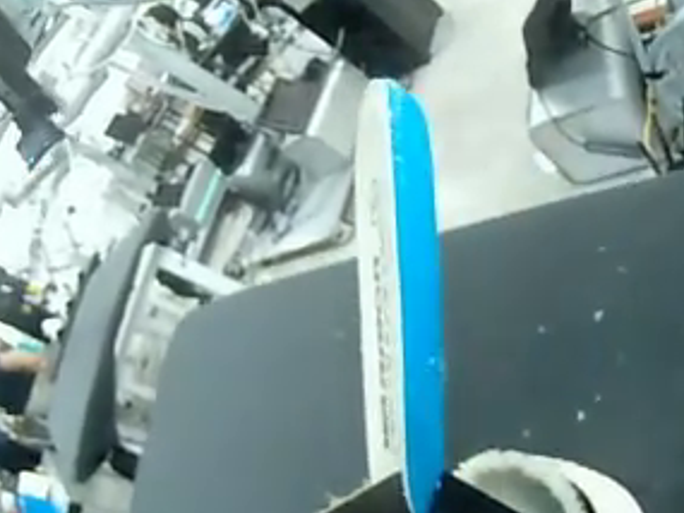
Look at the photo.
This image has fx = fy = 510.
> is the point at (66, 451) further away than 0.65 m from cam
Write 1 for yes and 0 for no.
1
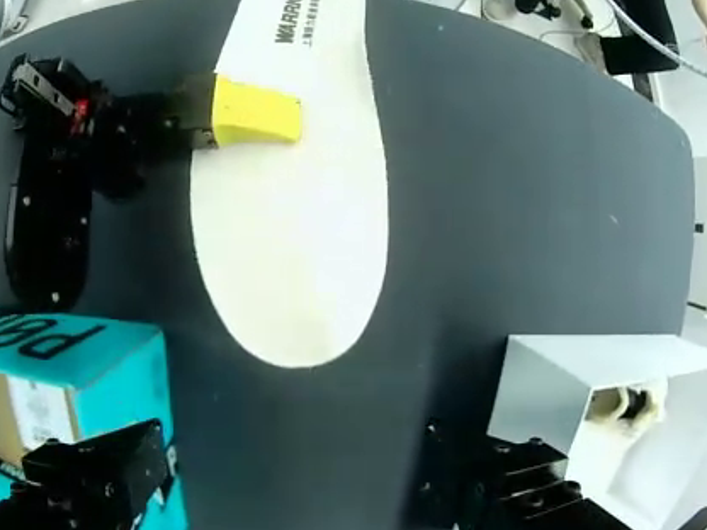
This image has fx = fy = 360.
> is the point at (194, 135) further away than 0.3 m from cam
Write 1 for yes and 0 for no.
0
